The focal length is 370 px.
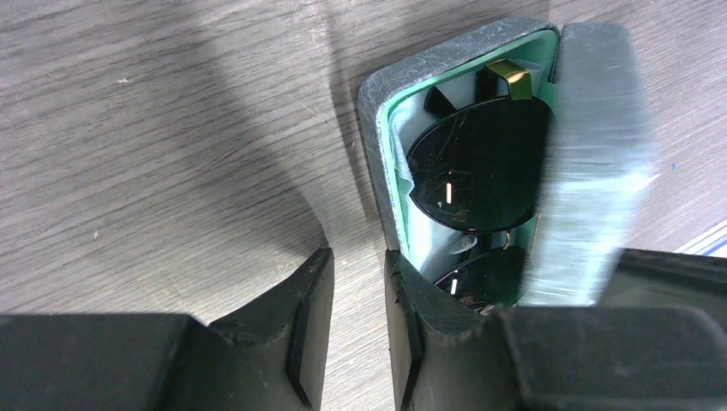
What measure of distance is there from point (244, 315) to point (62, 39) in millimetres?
68

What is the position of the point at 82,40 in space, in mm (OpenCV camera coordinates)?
(-59, -35, 77)

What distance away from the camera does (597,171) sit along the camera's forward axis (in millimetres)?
91

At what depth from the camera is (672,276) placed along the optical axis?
0.374ft

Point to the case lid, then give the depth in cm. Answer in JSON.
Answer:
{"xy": [592, 171], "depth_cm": 9.2}

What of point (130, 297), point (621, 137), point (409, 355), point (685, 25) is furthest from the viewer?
point (685, 25)

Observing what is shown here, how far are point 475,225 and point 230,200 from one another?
0.090 meters

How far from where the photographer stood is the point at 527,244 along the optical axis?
159 mm

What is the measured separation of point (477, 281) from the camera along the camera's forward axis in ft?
0.545

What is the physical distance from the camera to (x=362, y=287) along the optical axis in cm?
17.5

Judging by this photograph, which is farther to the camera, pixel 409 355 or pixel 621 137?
pixel 621 137

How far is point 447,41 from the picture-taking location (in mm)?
113

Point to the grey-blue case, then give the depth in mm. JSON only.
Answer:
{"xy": [378, 128], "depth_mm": 105}

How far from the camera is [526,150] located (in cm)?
12.6

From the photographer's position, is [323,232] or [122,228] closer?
[122,228]

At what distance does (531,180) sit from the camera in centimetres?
13.3

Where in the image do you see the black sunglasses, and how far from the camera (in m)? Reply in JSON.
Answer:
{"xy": [480, 171], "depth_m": 0.129}

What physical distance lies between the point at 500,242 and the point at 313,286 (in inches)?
4.00

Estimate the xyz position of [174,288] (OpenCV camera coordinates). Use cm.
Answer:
(-6.5, 2.8, 12.6)

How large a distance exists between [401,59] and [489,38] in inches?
1.05
